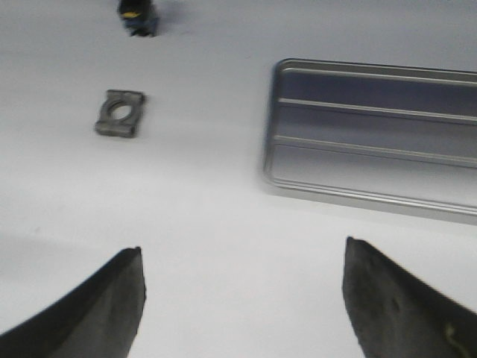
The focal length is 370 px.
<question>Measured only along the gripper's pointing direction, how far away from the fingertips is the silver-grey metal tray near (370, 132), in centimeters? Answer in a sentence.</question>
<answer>Only counting the approach direction, the silver-grey metal tray near (370, 132) is forward of the fingertip plane by 23.9 centimetres.</answer>
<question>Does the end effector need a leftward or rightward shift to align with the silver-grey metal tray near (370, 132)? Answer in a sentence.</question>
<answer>Measured against the claw, the silver-grey metal tray near (370, 132) lies right.</answer>
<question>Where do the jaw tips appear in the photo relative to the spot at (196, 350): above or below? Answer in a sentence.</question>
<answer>In the photo, the jaw tips are above the spot at (196, 350).</answer>
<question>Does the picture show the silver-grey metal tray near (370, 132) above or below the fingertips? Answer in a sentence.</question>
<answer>In the picture, the silver-grey metal tray near (370, 132) is above the fingertips.</answer>
